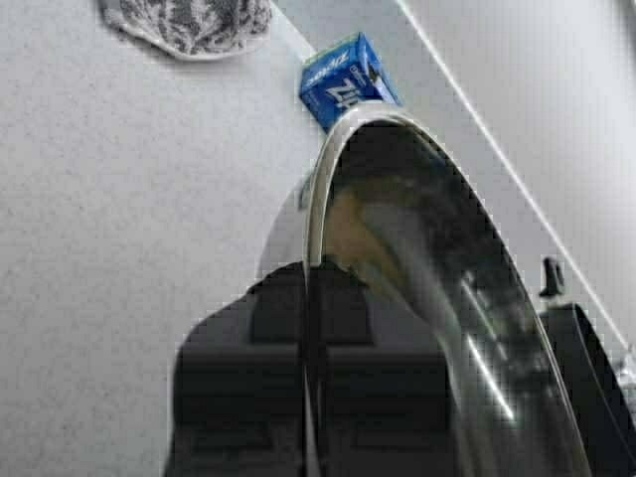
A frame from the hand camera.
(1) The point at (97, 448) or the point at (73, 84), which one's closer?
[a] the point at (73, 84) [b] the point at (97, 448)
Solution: b
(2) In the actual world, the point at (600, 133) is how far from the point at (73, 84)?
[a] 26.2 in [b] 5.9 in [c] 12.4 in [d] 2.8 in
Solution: a
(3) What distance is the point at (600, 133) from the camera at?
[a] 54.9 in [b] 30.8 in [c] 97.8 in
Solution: b
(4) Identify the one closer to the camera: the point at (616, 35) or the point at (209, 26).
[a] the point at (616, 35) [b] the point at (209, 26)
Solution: b
